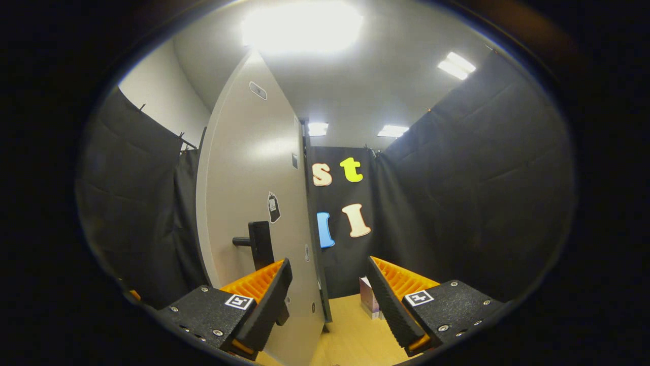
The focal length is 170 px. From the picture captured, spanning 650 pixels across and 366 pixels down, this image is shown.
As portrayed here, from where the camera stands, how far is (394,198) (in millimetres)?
1163

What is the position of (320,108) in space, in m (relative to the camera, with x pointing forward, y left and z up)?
(2.322, 0.083, 1.431)

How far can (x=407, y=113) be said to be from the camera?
7.968 ft

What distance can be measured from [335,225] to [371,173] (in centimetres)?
61.8

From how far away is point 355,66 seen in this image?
1.47m

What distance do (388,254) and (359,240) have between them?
0.844ft

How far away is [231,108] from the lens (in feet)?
0.50

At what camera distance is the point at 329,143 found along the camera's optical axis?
10.814ft

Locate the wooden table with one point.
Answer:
(355, 335)

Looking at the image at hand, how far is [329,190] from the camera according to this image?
49.06 inches

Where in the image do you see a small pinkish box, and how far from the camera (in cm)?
(367, 297), 51.8 cm

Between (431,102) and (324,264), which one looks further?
(431,102)

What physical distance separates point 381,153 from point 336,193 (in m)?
0.59

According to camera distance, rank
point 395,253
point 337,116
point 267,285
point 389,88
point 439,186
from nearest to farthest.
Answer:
1. point 267,285
2. point 439,186
3. point 395,253
4. point 389,88
5. point 337,116

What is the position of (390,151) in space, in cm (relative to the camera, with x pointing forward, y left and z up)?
(124.0, -53.7, 32.9)

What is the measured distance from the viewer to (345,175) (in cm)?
133.7

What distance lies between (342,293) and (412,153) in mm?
1218

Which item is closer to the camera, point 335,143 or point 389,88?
point 389,88

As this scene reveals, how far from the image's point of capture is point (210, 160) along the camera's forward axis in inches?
4.81
